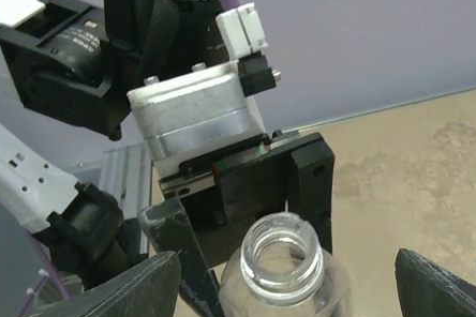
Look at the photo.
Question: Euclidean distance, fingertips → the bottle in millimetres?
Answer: 16 mm

